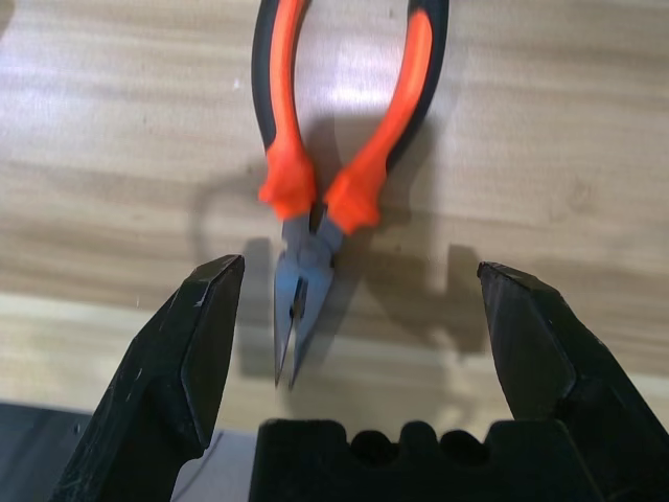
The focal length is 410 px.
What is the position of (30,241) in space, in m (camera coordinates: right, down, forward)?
(-0.129, -0.005, 0.180)

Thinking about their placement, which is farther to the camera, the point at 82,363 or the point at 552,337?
the point at 82,363

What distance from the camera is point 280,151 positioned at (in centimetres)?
15.0

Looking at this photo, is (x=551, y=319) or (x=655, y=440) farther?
(x=551, y=319)

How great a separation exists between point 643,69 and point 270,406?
0.200 metres

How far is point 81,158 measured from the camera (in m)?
0.171

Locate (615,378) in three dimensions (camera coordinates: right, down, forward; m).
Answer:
(0.055, 0.024, 0.078)

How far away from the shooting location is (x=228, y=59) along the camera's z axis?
0.520 feet

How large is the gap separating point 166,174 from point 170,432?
0.116m

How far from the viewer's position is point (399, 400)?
0.605ft

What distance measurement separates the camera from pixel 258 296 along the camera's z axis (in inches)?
7.00

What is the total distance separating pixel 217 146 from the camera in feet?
0.543

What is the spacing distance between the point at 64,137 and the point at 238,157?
7.4 centimetres

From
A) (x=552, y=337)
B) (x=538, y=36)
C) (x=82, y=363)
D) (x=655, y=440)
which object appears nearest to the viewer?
(x=655, y=440)

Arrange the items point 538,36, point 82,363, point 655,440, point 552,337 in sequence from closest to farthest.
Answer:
point 655,440 < point 552,337 < point 538,36 < point 82,363

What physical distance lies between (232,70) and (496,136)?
104 mm

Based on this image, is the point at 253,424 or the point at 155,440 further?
the point at 253,424

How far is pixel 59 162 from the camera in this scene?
172 millimetres

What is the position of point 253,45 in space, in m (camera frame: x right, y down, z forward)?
(-0.026, -0.076, 0.149)

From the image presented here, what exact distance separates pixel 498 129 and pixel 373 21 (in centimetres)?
6.1

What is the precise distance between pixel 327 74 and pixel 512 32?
6.9cm

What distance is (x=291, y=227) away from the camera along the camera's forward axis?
0.161 metres

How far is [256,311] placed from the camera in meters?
0.179
